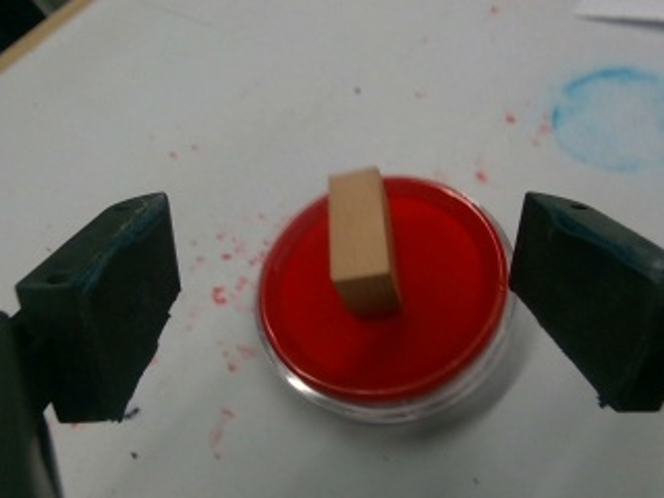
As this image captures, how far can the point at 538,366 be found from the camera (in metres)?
0.125

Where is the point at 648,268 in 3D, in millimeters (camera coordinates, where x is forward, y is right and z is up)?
(71, 49, -3)

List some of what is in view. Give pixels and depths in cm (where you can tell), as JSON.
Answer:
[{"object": "blue ring stain", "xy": [629, 119]}, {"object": "round red ink dish", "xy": [449, 295], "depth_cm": 12.8}, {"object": "small wooden block", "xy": [362, 241], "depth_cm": 11.5}]

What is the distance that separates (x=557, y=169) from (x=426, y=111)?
0.190 feet

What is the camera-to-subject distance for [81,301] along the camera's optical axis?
0.219 feet

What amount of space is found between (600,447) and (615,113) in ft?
0.377

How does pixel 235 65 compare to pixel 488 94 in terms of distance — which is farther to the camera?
pixel 235 65

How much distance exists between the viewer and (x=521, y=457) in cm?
11.5

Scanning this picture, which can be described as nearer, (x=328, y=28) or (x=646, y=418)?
(x=646, y=418)

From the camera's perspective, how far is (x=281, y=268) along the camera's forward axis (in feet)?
0.487

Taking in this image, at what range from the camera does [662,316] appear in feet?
0.224

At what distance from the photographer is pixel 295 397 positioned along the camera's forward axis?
0.139 m

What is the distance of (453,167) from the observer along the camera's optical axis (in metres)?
0.169

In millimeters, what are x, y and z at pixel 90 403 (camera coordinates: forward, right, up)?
(70, -38, -25)

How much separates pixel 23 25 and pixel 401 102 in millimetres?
1623

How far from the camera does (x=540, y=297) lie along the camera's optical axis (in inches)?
3.76

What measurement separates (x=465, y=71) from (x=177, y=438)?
181 millimetres

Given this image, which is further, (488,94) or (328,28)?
(328,28)
